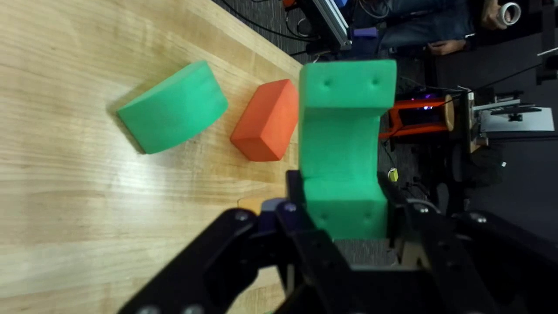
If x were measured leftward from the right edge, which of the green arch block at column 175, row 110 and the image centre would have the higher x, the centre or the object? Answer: the object
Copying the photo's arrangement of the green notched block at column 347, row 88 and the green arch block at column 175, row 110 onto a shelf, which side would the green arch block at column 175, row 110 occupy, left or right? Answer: left
